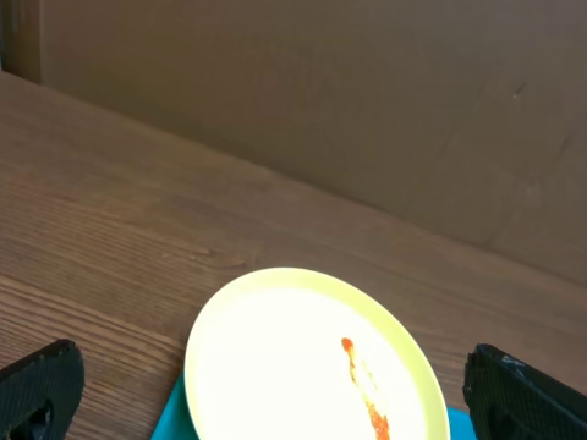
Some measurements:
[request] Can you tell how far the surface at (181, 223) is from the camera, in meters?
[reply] The camera is 0.415 meters from the surface at (181, 223).
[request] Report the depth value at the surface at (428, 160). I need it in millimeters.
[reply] Looks like 571 millimeters.
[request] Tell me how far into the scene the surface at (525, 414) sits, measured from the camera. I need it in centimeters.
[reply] Estimated at 7.6 centimeters.
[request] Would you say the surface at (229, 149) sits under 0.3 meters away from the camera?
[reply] No.
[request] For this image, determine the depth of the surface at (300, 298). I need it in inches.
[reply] It's 13.0 inches away.
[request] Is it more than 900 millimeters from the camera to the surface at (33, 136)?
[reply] No.
